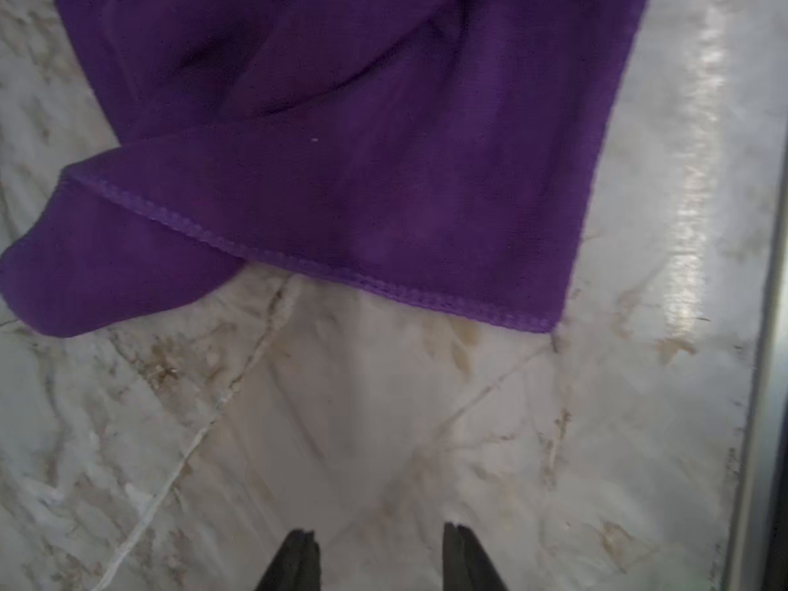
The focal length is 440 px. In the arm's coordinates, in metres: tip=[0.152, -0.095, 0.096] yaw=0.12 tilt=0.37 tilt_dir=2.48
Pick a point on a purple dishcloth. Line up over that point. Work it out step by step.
Purple dishcloth: at (354, 62)
Going straight down, the gripper lands at: (442, 382)
Gap right in the image ≈ -0.030 m
Gap up in the image ≈ 0.110 m
Image right, in the arm's axes = (cos(yaw), sin(yaw)) = (cos(0.12), sin(0.12)) = (0.993, 0.120)
Image up, in the arm's axes = (-sin(yaw), cos(yaw)) = (-0.120, 0.993)
Move = gap right × image right + gap up × image up = -0.030 × (0.993, 0.120) + 0.110 × (-0.120, 0.993) = (-0.043, 0.106) m
Target = tip + move = (0.152, -0.095) + (-0.043, 0.106) = (0.109, 0.011) m
Length of the move = √((-0.043)² + 0.106²) = 0.114 m
Lined up before moving (within 0.02 m)? 0.114 ≥ 0.02, so no
